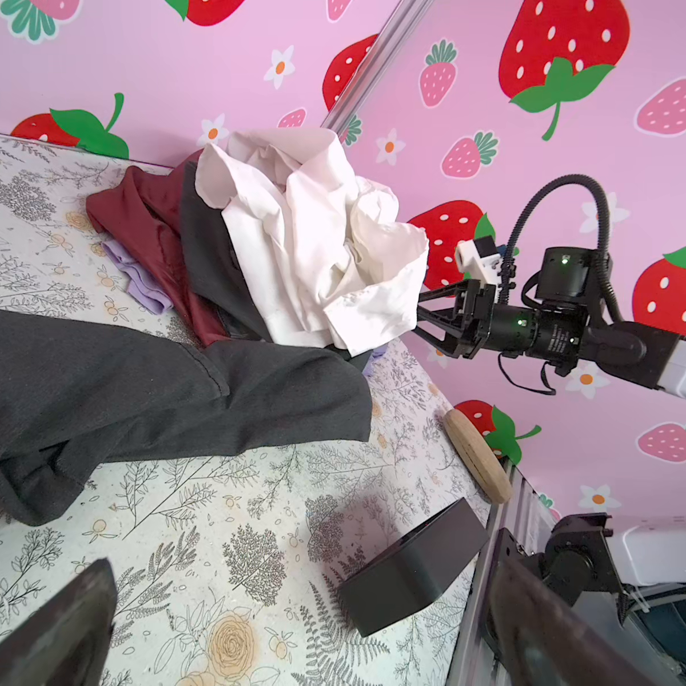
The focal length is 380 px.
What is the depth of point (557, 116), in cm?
61.0
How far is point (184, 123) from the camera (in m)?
0.565
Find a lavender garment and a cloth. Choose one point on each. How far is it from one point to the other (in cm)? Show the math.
Lavender garment: at (145, 289), depth ≈ 40.8 cm
Cloth: at (331, 263), depth ≈ 39.4 cm
Gap in the image plane ≈ 19.8 cm
Depth gap = 40.8 − 39.4 = 1.4 cm
Total distance = √(gap in the image plane² + depth gap²) = √(19.8² + 1.4²) = 19.8 cm
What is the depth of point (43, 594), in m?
0.235
